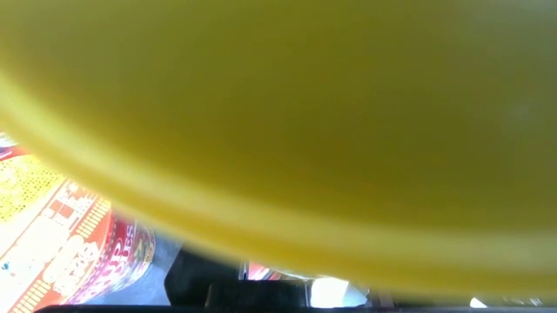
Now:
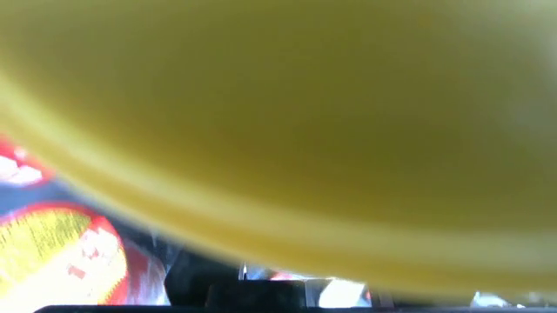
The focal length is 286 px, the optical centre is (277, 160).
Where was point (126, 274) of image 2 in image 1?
[112, 209]
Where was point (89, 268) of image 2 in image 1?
[75, 203]
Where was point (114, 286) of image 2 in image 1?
[100, 220]
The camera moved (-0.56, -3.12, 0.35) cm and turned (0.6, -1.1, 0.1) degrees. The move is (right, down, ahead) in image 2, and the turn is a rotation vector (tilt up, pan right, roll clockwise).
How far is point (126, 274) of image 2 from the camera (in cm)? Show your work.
Same point in image 1: (112, 209)
Lens distortion: small
Corrected for the turn = (112, 209) rotated by (-0.6, 1.1, -0.1) degrees = (119, 212)
Disparity in y = 212 - 274 = -62 px
Pixels from centre = 212 - 160 = 52 px
Depth = (focal length · move down - pixels from centre · move ahead) / disparity = (286 · (-3.12) - 52 · 0.35) / (-62) = (-892.32 - 18.2) / (-62) = -910.52 / (-62) = 14.7 cm
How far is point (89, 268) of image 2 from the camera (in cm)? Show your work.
Same point in image 1: (75, 203)
Lens distortion: small
Corrected for the turn = (75, 203) rotated by (-0.6, 1.1, -0.1) degrees = (83, 206)
Disparity in y = 206 - 268 = -62 px
Pixels from centre = 206 - 160 = 46 px
Depth = (focal length · move down - pixels from centre · move ahead) / disparity = (286 · (-3.12) - 46 · 0.35) / (-62) = (-892.32 - 16.1) / (-62) = -908.42 / (-62) = 14.7 cm
